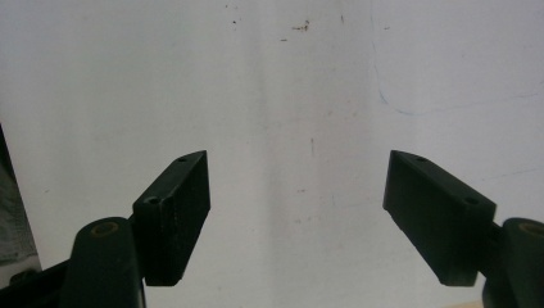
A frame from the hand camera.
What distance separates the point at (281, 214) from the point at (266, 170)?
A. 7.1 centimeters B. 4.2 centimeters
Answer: B.
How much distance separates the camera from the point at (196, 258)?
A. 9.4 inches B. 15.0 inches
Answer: A.
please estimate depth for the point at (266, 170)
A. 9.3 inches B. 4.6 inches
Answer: A.
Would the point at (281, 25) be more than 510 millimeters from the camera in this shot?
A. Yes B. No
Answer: B.
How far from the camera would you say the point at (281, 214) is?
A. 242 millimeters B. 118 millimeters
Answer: A.
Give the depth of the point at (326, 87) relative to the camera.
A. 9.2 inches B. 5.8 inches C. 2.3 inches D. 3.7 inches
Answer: A.
